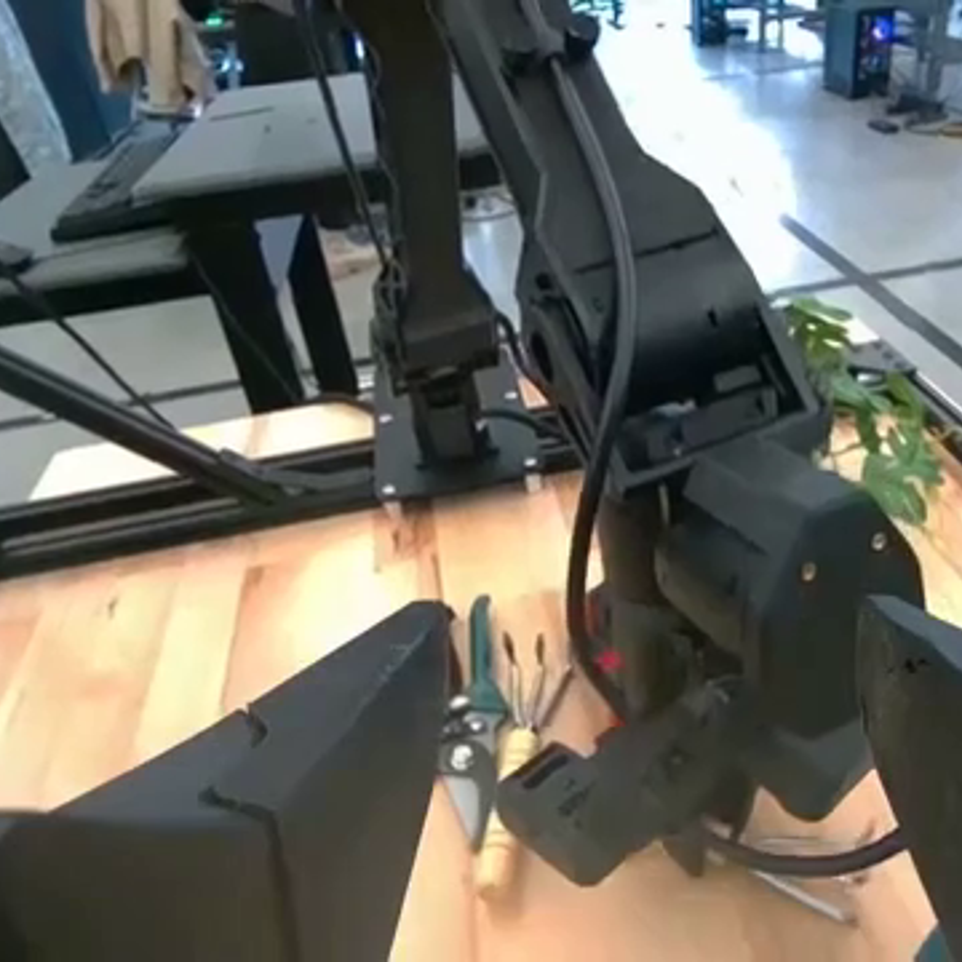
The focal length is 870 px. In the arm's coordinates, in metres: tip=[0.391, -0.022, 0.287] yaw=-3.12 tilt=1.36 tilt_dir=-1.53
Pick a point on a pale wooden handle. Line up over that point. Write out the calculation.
Pale wooden handle: pixel (495, 859)
Where the gripper would land: below the picture
Offset right in the picture ≈ -0.075 m
Offset up in the picture ≈ 0.161 m
Picture right, in the arm's axes = (cos(yaw), sin(yaw)) = (cos(-3.12), sin(-3.12)) = (-1.000, -0.022)
Picture up, in the arm's axes = (-sin(yaw), cos(yaw)) = (0.022, -1.000)
Move = offset right * picture right + offset up * picture up = -0.075 * (-1.000, -0.022) + 0.161 * (0.022, -1.000) = (0.079, -0.159) m
New position = tip + move = (0.391, -0.022) + (0.079, -0.159) = (0.470, -0.181) m
Length of the move = sqrt(0.079^2 + (-0.159)^2) = 0.178 m
Lined up before the move (within 0.02 m)? 0.178 >= 0.02, so no
